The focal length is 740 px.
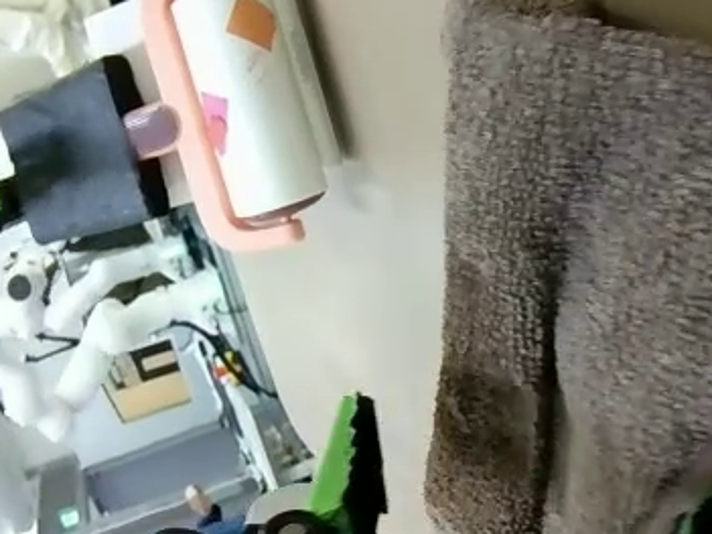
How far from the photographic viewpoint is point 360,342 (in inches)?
16.85

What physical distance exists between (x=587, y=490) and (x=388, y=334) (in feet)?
0.819

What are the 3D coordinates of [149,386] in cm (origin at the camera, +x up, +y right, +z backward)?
(-50.0, -84.9, -295.0)

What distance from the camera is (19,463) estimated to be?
5.284 m

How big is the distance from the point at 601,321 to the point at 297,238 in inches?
8.58

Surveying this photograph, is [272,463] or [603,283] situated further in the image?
[272,463]

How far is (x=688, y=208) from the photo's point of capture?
3.93 inches

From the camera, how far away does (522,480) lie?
140mm

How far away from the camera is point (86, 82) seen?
0.323 meters

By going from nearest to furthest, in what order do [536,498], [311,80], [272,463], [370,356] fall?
[536,498] < [311,80] < [370,356] < [272,463]

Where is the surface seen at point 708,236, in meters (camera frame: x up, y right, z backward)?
(0.004, 0.050, -0.098)

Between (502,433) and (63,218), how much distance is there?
0.276 m

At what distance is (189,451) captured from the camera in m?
5.206

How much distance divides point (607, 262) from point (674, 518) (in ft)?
0.147

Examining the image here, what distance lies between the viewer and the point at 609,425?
0.118 meters

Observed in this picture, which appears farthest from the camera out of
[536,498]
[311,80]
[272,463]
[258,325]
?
[272,463]

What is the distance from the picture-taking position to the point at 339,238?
0.391 meters

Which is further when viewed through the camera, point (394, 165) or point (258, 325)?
point (258, 325)

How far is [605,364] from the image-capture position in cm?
11.6

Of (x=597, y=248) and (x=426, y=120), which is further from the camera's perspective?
(x=426, y=120)

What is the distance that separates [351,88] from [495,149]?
0.178 metres

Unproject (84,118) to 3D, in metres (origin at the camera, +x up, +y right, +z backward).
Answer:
(0.068, -0.128, -0.328)

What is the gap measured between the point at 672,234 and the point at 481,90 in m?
0.047
